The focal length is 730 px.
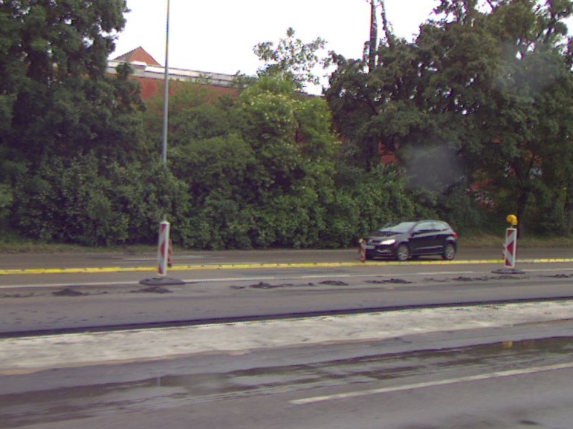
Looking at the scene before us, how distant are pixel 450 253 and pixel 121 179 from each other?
1160 cm

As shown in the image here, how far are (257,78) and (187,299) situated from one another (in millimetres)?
21936

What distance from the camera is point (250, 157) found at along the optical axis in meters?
29.2

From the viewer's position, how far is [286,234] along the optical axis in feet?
102

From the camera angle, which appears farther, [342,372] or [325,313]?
[325,313]

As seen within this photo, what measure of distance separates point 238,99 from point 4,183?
35.9ft

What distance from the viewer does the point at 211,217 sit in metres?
28.2

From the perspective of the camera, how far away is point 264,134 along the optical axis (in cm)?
2964

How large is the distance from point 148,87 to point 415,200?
13.3m

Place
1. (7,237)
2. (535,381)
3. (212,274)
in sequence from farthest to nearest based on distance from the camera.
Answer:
(7,237)
(212,274)
(535,381)

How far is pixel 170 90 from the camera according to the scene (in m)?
30.7

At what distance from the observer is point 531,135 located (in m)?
44.0

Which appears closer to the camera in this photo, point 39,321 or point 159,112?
point 39,321

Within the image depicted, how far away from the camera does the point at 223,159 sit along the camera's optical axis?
2812cm

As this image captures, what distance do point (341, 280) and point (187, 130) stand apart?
1449 centimetres

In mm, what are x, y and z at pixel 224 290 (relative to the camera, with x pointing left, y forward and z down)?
(1112, 13077, 1304)

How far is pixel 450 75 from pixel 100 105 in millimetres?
17567

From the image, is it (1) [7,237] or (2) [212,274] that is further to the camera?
(1) [7,237]

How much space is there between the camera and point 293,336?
32.1 ft

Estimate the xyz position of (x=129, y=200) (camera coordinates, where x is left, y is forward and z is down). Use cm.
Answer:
(555, 2549, -49)

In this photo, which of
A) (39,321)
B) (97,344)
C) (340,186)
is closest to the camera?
(97,344)

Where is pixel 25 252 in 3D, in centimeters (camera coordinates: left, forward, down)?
(776, 2090, 109)

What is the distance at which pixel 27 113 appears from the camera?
79.0ft
